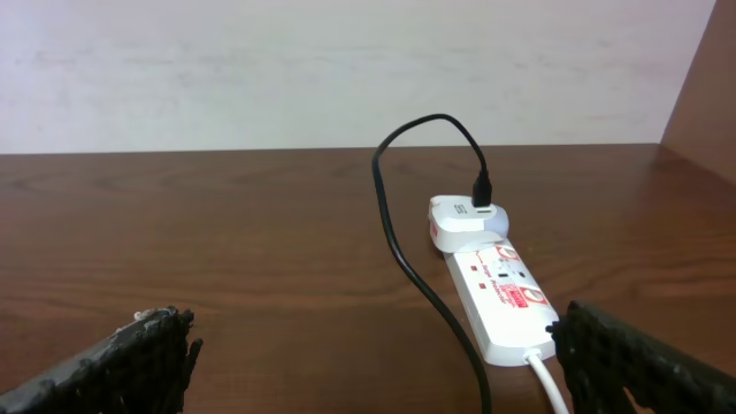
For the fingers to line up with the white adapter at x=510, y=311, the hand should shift 11.1 centimetres to the right.
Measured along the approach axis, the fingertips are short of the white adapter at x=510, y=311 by 15.7 centimetres.
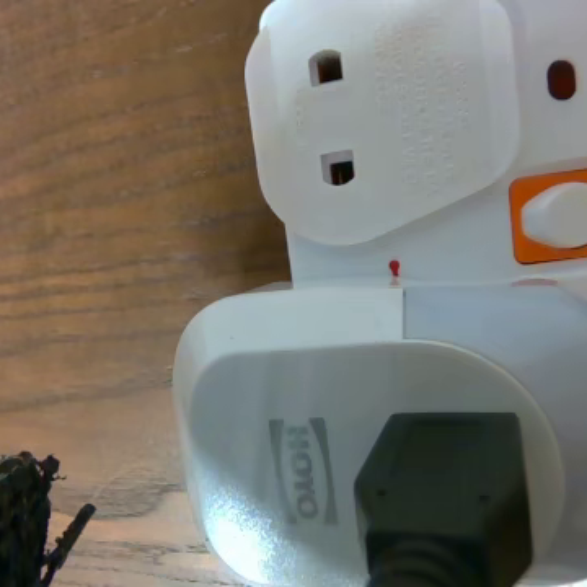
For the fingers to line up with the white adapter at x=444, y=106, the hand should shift 2.6 centimetres to the right.
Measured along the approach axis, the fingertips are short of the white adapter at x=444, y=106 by 2.4 centimetres.
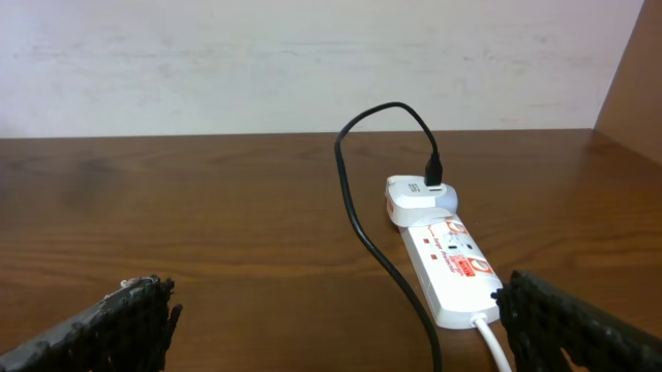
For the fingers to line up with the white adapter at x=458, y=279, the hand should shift 11.1 centimetres to the right.
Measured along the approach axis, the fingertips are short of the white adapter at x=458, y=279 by 15.6 centimetres.
